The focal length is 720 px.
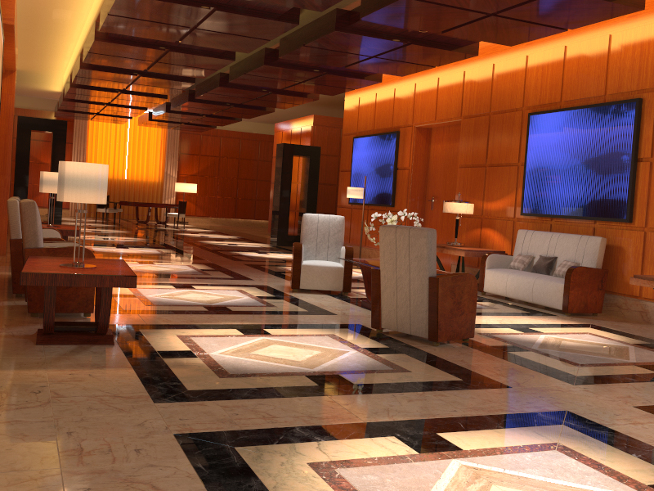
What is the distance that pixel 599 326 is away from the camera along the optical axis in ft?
25.4

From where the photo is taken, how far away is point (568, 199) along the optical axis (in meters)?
9.42

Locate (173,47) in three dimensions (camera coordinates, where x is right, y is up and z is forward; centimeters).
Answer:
(-237, 306, 1114)

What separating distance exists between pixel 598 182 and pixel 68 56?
43.2ft

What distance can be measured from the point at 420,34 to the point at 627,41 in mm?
2509

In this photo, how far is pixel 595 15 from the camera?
7.62 m

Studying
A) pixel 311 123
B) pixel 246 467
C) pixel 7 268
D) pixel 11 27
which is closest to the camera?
pixel 246 467

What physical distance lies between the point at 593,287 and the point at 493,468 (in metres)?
5.82

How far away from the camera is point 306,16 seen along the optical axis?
1190 cm

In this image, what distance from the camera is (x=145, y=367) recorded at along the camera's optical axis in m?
4.58

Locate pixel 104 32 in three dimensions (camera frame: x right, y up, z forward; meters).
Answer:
(-3.32, 3.18, 10.73)

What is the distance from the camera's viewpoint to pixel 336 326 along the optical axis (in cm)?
662

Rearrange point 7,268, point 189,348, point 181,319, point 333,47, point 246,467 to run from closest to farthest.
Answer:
point 246,467 < point 189,348 < point 181,319 < point 7,268 < point 333,47

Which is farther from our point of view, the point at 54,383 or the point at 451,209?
the point at 451,209

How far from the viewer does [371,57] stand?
34.8ft

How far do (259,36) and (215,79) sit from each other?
523 centimetres

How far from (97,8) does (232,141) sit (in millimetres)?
16372

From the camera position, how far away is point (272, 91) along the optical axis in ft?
48.6

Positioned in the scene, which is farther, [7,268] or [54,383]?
[7,268]

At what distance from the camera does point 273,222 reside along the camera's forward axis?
17864 mm

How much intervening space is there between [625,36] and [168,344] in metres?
6.66

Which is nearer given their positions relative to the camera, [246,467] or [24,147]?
[246,467]

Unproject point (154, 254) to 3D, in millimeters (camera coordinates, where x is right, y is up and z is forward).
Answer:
(-3067, -151, 12906)
